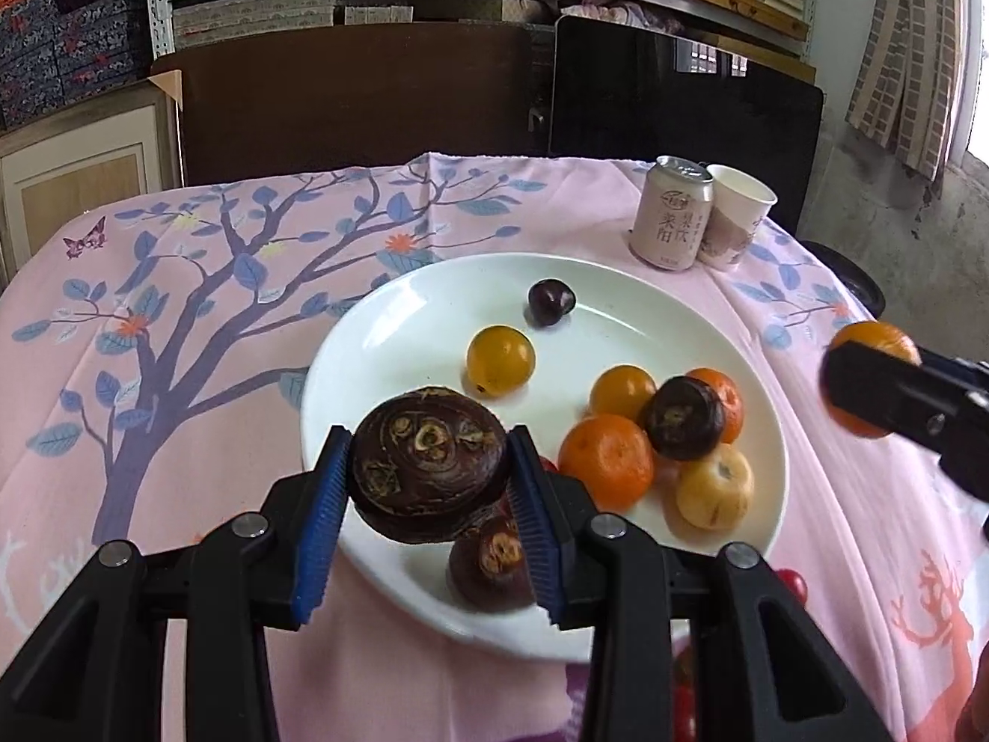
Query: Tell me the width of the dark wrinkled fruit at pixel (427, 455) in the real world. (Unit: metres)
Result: I'd estimate 0.037 m.
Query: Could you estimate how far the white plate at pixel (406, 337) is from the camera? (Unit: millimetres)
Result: I'd say 274 mm.
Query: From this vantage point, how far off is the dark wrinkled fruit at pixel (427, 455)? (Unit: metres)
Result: Its depth is about 0.103 m.
